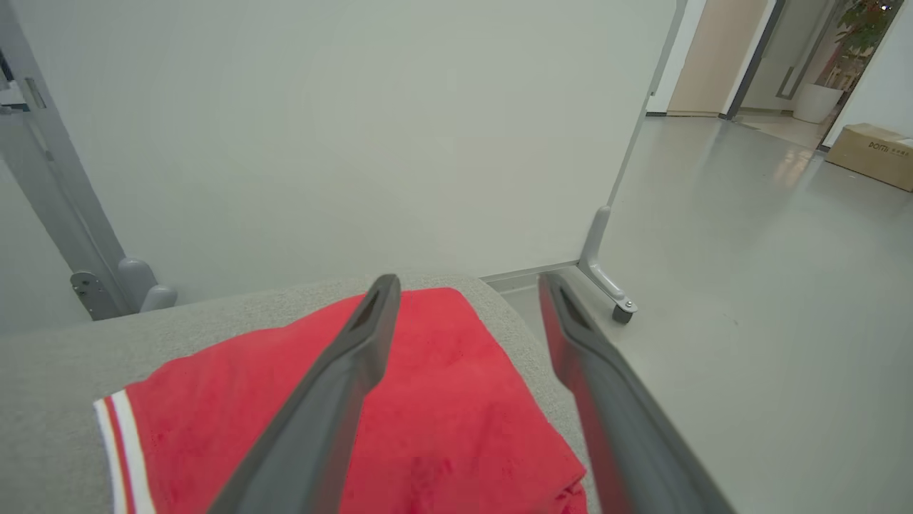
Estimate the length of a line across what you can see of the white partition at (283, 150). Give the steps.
Real size: about 92.1 cm
Opposite edges: (77, 150), (625, 150)
Apparent size = 625 - 77 = 548 px
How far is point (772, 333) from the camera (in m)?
0.88
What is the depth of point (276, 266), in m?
0.59
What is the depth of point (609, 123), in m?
0.71
